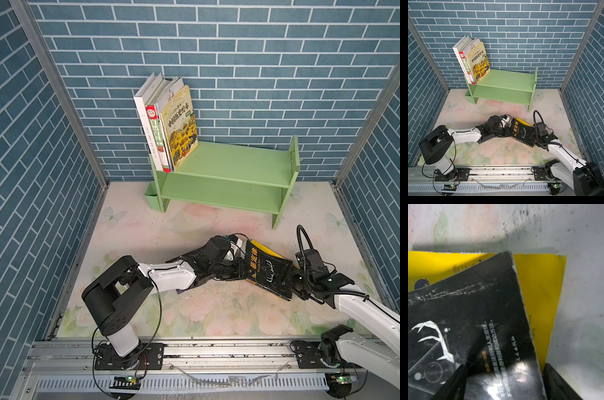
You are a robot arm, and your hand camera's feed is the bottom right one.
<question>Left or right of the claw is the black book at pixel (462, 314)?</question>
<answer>That's left.</answer>
